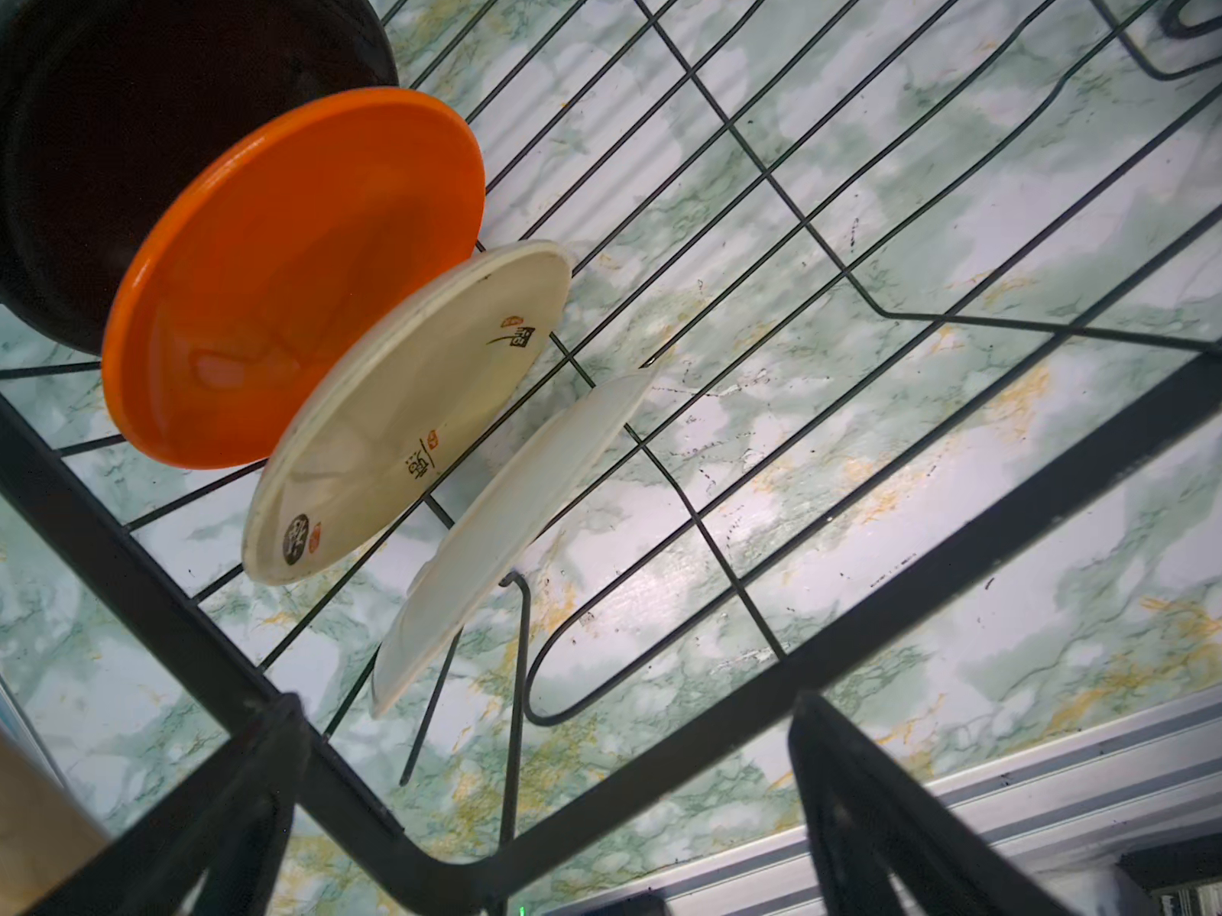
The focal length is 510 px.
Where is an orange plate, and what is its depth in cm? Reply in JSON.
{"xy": [331, 214], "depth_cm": 16.4}
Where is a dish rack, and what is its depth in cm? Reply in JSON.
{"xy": [50, 513], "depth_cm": 13.1}
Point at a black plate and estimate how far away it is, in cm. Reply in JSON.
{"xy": [111, 96], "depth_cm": 14.4}
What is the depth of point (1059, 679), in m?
0.28
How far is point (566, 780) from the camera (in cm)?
30.6
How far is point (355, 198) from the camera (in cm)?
16.9
